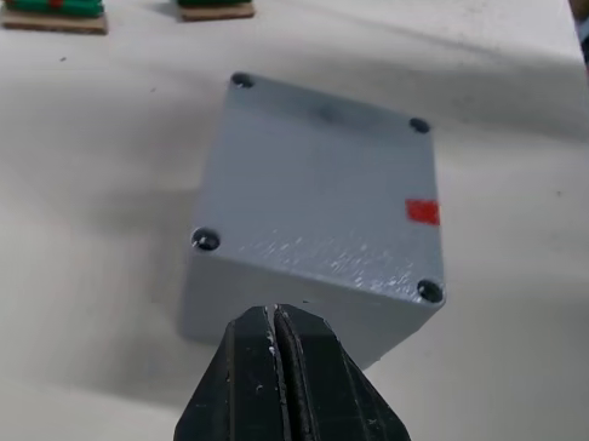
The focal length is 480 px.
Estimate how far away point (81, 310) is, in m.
0.16
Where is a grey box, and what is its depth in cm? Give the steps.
Position in the image: (315, 216)
Endpoints: (197, 202), (441, 243)
Size in pixels = sqrt((441 - 197)^2 + (243 - 202)^2) = 247 px
True size ≈ 6.8 cm
Distance = focal length * true size / size in pixels = 480 * 6.8 / 247 = 13.2 cm
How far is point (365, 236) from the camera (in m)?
0.13
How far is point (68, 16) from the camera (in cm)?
23.3
